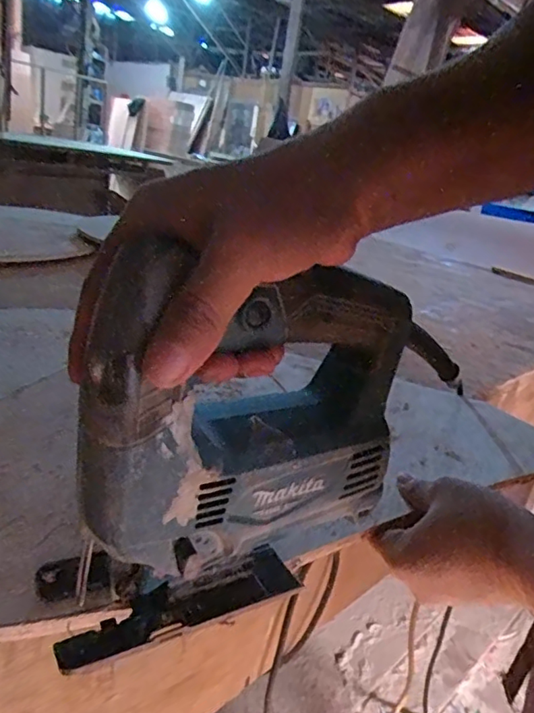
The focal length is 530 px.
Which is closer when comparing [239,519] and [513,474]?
[239,519]

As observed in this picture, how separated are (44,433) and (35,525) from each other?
10.3 centimetres

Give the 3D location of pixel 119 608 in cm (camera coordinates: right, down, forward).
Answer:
(-8.0, 13.6, 28.7)

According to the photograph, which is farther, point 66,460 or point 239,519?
point 66,460

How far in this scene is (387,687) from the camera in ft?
3.780

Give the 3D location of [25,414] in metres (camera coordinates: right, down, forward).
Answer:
(-0.199, 0.048, 0.439)

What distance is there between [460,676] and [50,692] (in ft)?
3.856

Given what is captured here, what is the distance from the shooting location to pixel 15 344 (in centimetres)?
55.9

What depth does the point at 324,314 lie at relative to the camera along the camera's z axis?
0.874ft

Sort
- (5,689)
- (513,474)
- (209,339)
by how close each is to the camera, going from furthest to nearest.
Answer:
1. (513,474)
2. (5,689)
3. (209,339)

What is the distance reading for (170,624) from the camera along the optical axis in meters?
0.276

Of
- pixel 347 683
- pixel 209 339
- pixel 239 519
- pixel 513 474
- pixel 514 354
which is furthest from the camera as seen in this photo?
pixel 347 683

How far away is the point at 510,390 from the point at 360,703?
30.32 inches

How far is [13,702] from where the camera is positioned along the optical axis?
0.305m

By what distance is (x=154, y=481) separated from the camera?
0.232 m

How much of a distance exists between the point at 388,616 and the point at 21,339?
3.730ft

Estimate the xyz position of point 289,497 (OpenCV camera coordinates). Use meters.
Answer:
(0.012, 0.075, 0.284)

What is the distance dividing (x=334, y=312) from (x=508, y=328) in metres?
0.910

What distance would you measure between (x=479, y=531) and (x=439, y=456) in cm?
16.4

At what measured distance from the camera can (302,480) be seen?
0.283 m

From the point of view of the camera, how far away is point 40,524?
333 mm

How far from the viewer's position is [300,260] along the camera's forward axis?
0.221 meters

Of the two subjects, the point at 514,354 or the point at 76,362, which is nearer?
the point at 76,362
